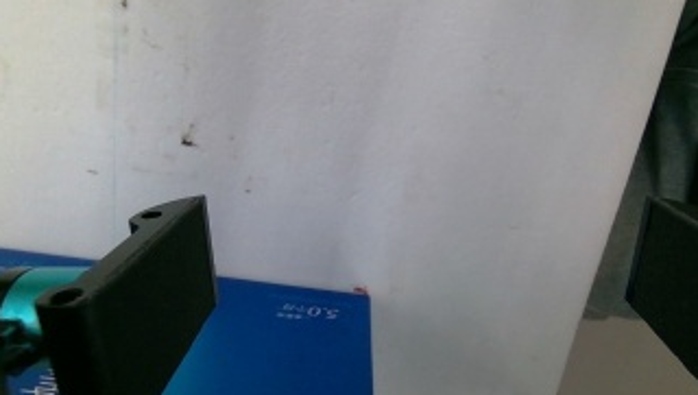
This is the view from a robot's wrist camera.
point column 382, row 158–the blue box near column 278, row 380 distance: 5.2 in
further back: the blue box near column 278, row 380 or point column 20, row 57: point column 20, row 57
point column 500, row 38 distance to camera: 10.0 in
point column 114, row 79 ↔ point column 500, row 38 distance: 8.2 in
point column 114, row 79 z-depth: 10.4 in
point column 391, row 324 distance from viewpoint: 12.0 in
